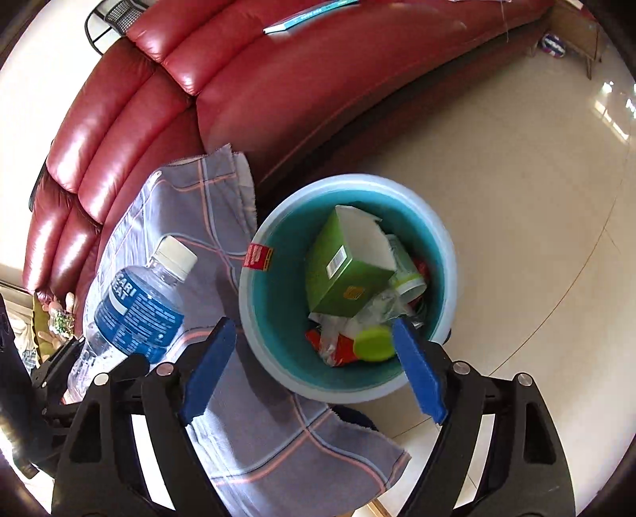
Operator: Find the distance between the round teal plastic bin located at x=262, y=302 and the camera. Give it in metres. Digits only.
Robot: 0.293
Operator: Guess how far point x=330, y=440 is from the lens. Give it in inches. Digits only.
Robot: 10.6
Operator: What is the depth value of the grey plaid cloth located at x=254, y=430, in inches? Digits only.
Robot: 7.8
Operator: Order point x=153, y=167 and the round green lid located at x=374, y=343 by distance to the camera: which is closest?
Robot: round green lid located at x=374, y=343
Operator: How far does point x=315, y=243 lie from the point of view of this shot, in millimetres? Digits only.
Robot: 320
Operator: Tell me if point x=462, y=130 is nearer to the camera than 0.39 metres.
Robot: No.
